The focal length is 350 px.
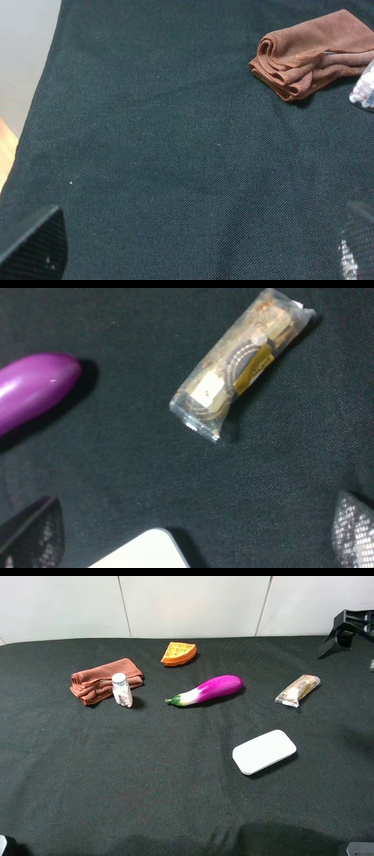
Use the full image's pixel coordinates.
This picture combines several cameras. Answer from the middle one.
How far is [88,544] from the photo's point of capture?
32.4 cm

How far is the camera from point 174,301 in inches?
12.88

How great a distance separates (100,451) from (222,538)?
134mm

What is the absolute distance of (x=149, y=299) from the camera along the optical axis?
333 millimetres

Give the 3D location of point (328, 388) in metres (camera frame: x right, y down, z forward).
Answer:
(0.116, -0.034, 0.295)

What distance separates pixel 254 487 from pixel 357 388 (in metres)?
0.116

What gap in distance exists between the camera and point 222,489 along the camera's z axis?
305 millimetres

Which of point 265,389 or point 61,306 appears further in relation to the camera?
point 61,306

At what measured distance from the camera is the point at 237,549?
0.299m

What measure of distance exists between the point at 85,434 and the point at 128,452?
0.045 m

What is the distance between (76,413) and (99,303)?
10.8 cm

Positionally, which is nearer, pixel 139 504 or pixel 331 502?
pixel 331 502

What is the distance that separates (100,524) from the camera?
1.060ft

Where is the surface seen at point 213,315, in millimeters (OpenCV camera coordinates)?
(23, -102, 319)

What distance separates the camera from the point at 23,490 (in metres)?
0.341

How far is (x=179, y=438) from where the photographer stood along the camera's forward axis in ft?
1.035

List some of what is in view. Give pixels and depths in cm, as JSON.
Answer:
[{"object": "snack packet", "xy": [242, 363], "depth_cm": 27.8}]
